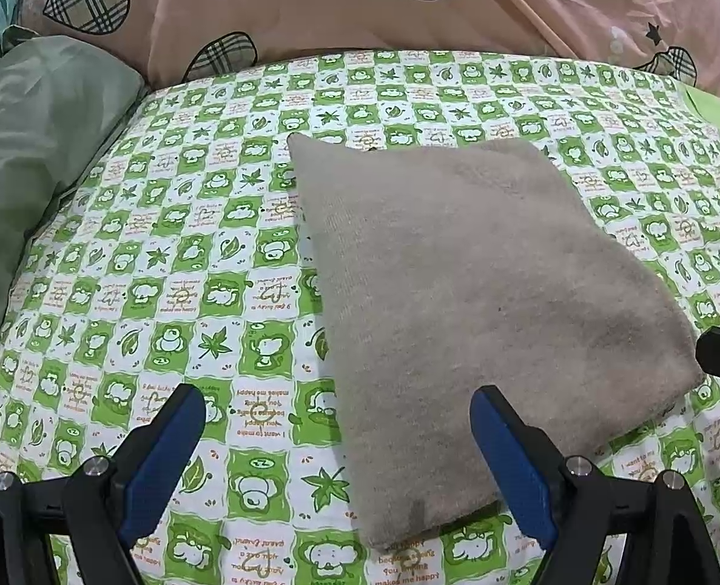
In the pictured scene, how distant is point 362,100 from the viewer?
0.420m

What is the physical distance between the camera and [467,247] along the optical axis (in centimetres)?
21.9

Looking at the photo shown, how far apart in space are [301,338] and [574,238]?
0.648ft

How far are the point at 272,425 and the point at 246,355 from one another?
0.055 m

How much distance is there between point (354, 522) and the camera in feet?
0.591

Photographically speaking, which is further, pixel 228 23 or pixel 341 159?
pixel 228 23

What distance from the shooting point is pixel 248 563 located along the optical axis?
0.530 ft

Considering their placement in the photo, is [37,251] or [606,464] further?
[37,251]

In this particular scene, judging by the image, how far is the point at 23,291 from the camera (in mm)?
295

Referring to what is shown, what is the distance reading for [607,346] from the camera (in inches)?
7.27

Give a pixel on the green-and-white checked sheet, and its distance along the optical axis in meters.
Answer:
(199, 267), 0.301 meters

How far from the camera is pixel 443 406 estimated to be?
17.6 centimetres

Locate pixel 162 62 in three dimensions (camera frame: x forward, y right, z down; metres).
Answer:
(0.448, -0.306, -0.365)

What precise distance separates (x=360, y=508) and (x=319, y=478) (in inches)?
1.53

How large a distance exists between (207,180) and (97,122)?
24.3cm

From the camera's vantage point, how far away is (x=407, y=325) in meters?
0.197

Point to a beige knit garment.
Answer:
[472, 292]

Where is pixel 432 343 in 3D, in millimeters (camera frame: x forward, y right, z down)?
(191, 38, 27)

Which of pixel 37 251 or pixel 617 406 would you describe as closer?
pixel 617 406
